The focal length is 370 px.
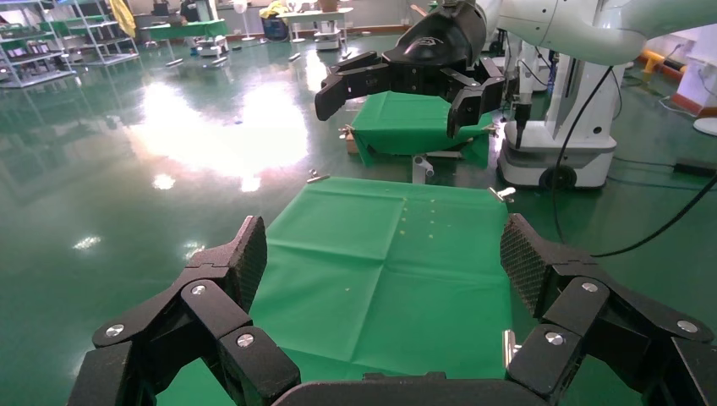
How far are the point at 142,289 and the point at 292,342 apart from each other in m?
1.606

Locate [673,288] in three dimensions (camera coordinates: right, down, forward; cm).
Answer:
(139.7, 36.2, 162.1)

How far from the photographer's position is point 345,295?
2.453ft

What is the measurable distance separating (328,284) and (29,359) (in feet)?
5.414

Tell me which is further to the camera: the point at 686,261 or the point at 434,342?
the point at 686,261

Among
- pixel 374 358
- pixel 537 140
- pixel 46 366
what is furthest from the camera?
pixel 537 140

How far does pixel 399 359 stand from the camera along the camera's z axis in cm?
62.8

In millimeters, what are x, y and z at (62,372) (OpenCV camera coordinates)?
(-1232, 686, 1515)

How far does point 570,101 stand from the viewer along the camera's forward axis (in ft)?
6.757

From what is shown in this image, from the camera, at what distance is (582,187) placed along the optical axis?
2302 mm

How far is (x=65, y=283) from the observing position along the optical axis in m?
1.939

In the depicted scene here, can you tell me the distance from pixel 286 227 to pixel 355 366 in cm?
43.1

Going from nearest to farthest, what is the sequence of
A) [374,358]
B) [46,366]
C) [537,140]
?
[374,358] < [46,366] < [537,140]

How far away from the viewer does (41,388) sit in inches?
57.57

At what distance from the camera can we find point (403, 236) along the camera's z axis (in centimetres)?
91.2

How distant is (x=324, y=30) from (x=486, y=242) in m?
6.015

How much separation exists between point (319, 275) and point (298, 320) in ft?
0.409

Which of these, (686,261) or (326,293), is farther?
(686,261)

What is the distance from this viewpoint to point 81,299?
1850mm

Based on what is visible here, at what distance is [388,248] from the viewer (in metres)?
0.872

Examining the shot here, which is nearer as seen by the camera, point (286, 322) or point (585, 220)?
point (286, 322)

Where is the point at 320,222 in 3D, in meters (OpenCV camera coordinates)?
(-0.103, 0.040, 0.962)

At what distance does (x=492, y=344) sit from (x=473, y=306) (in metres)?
0.089
